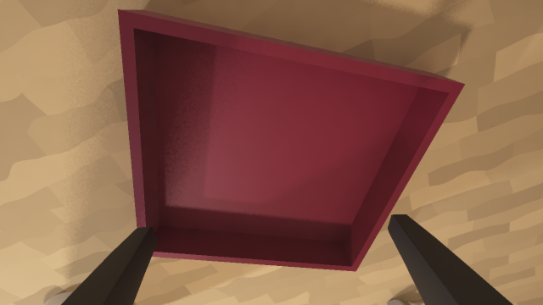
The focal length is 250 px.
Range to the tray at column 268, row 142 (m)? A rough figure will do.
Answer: About 0.17 m.
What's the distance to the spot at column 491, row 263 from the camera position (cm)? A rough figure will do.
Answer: About 27 cm.
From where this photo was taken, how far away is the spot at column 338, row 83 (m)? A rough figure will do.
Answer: About 0.15 m.
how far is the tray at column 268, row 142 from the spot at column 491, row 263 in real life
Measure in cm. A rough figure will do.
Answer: About 29 cm.
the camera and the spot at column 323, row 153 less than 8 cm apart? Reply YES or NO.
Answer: NO.
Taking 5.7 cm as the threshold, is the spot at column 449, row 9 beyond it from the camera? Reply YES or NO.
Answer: YES.
